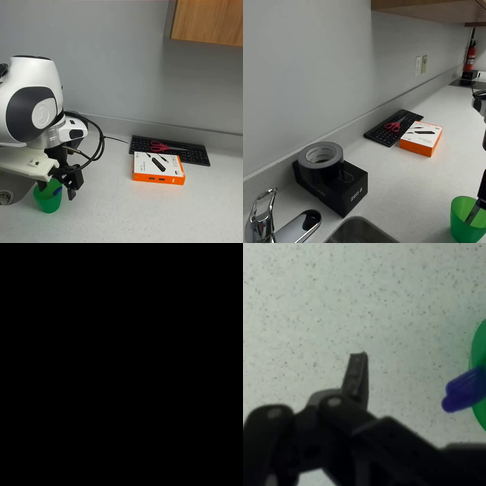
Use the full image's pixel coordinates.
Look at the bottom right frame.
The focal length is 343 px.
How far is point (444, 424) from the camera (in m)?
0.284
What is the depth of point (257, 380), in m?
0.288
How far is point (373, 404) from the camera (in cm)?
28.5
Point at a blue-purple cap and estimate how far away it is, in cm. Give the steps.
Location: (473, 388)
Edge pixels: (462, 374), (478, 402)
Span in the image = sqrt((478 - 462)**2 + (402 - 374)**2) = 32 px
Actual span ~ 1.5 cm
Distance from the camera = focal length * actual span / span in the image = 343 * 1.5 / 32 = 16.1 cm
